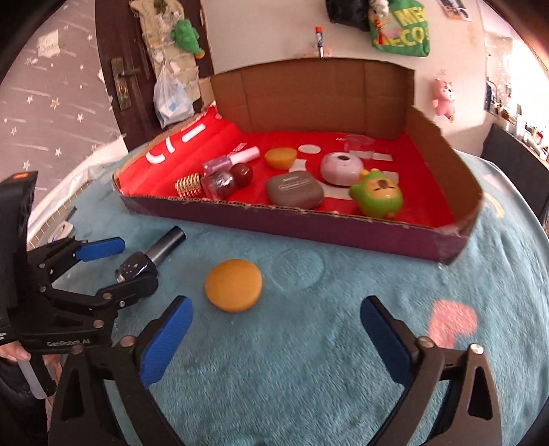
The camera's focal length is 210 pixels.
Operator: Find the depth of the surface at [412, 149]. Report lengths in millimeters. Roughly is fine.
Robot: 218 millimeters
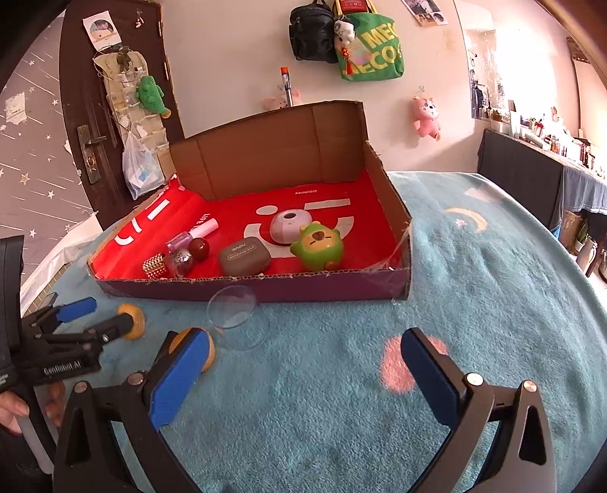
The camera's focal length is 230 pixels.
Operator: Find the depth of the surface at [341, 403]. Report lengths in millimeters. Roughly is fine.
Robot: 117 millimeters
